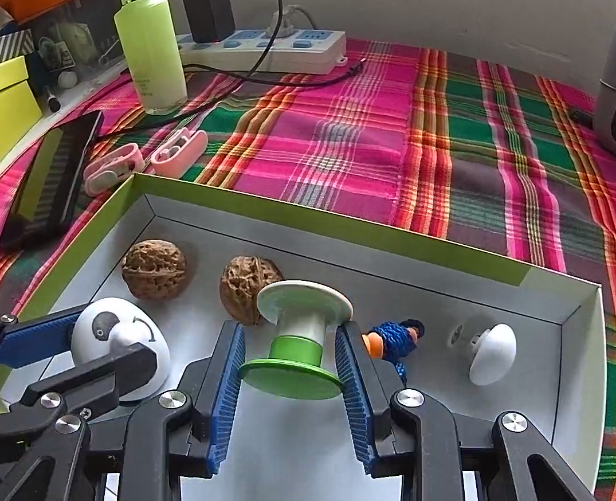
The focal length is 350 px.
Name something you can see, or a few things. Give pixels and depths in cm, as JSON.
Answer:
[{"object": "white knob", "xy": [490, 355], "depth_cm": 11.5}]

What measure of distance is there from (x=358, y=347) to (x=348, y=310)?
0.02 meters

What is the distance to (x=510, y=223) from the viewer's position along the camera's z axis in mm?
182

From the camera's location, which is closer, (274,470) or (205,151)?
(274,470)

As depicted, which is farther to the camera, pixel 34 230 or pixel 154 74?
pixel 154 74

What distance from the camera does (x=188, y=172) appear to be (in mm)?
227

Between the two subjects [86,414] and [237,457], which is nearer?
[86,414]

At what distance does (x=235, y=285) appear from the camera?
0.14 metres

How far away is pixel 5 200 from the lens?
23.9 cm

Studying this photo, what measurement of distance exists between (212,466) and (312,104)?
0.875ft

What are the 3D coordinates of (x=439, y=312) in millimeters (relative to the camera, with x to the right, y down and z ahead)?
(59, 28, 150)

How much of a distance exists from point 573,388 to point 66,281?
238 mm

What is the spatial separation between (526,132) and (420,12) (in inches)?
10.33

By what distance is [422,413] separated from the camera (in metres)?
0.07

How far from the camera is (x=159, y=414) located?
71mm

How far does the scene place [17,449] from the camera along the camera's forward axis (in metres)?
0.06

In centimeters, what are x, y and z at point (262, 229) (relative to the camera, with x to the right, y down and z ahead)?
(-2.2, -1.0, 16.9)

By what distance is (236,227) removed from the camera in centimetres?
17.6
